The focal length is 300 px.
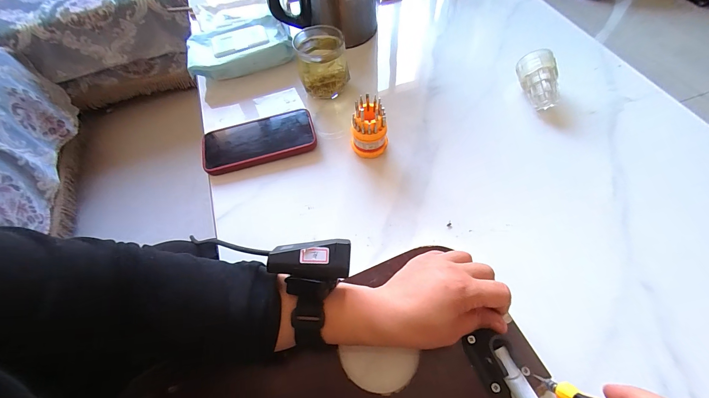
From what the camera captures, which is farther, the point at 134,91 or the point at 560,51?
the point at 134,91

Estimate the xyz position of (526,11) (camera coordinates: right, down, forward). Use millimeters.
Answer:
(333, -364, 588)

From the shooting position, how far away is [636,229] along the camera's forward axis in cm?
36.1

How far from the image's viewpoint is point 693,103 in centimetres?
111.7

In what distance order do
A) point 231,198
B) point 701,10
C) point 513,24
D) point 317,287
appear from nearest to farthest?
point 317,287, point 231,198, point 513,24, point 701,10

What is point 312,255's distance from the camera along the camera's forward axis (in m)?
0.26

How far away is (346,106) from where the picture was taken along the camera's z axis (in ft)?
1.60

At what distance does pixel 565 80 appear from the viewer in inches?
18.86

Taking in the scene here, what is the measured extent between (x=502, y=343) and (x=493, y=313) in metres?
0.03

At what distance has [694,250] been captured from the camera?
0.35m

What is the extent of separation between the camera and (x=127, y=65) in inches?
41.69

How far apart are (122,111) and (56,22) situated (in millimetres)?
338

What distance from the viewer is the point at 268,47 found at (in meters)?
0.51

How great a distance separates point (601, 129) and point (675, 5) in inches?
73.83

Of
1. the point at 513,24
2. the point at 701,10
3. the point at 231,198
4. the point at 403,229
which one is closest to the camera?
the point at 403,229

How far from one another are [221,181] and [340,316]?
0.27 metres

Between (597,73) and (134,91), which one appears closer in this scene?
(597,73)

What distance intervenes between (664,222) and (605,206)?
0.213 feet

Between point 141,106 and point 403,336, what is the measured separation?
1.37 meters

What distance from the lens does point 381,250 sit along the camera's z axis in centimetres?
36.1

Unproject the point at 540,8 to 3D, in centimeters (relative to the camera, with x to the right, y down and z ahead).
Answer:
(36.3, -37.3, 59.1)

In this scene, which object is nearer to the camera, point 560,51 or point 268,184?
point 268,184

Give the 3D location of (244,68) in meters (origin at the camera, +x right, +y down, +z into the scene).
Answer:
(-0.188, -0.222, 0.516)
